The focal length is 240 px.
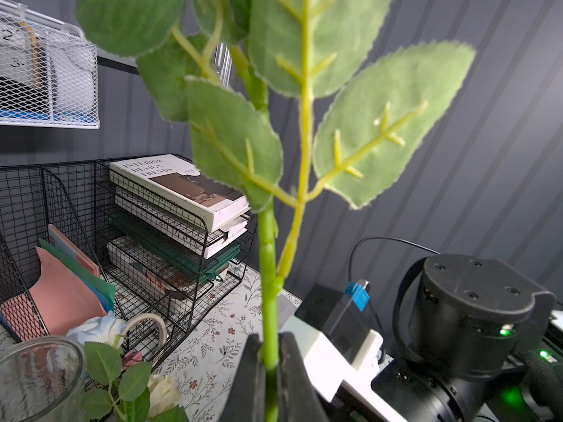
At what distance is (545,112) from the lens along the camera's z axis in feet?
1.396

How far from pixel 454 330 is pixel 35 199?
0.600 m

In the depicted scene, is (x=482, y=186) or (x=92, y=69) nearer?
(x=92, y=69)

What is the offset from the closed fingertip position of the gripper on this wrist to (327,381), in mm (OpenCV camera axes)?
(28, 28, 22)

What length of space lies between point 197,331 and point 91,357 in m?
0.223

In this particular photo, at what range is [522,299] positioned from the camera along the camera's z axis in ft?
0.489

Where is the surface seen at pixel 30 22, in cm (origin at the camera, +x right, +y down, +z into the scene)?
(-31.0, -21.8, 27.1)

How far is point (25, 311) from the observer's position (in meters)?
0.393

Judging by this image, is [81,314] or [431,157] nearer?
[81,314]

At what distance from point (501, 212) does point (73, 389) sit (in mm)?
680

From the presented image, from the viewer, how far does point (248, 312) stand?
0.578 metres

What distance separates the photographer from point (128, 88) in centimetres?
46.1

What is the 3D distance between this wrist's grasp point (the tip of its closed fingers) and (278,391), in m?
0.020

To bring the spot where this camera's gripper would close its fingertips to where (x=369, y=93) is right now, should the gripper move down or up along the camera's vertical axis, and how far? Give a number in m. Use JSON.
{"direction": "up", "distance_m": 0.081}

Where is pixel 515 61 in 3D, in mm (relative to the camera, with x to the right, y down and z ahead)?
(392, -236, 424)

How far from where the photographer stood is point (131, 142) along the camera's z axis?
0.515m

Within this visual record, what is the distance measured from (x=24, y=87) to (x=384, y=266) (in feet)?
2.284

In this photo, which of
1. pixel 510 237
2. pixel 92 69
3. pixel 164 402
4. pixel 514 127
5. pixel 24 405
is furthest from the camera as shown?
pixel 510 237

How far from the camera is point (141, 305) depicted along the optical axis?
49.7 centimetres

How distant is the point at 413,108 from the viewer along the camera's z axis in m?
0.068

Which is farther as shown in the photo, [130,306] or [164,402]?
[130,306]

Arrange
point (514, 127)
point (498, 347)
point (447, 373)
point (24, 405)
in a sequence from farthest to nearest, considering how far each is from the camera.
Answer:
point (514, 127) → point (24, 405) → point (447, 373) → point (498, 347)

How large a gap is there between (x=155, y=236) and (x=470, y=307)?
1.742 ft

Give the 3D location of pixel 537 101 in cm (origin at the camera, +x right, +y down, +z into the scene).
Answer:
(42.8, -17.3, 42.6)

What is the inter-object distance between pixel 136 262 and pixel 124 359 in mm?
204

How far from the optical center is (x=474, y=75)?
17.60 inches

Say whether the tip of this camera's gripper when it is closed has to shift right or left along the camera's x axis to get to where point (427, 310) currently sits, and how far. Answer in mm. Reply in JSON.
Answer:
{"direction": "right", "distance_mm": 104}
